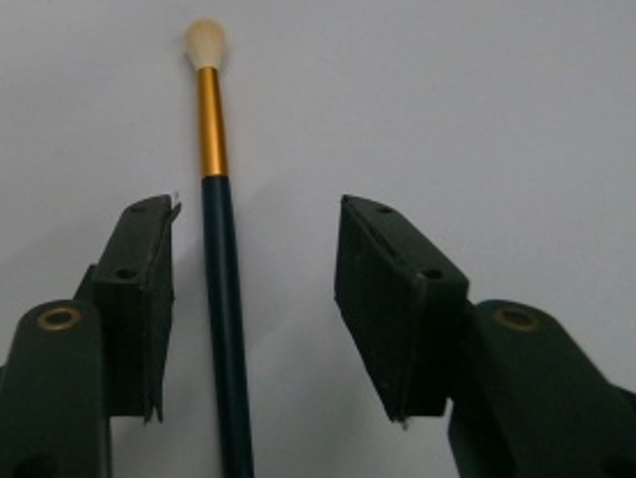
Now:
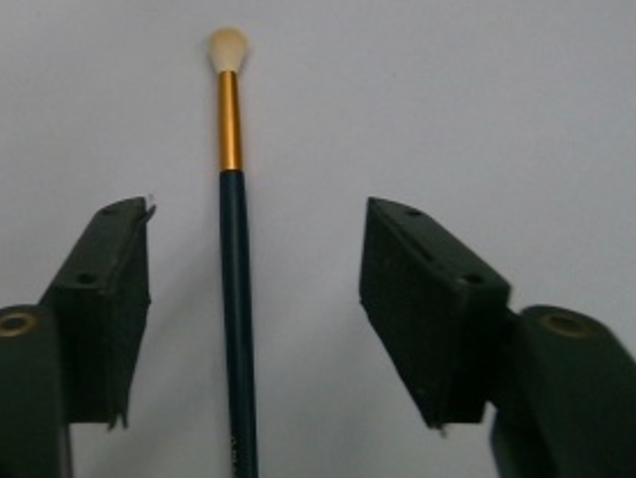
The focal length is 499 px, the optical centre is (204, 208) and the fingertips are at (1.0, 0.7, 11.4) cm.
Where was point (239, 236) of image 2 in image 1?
[225, 241]
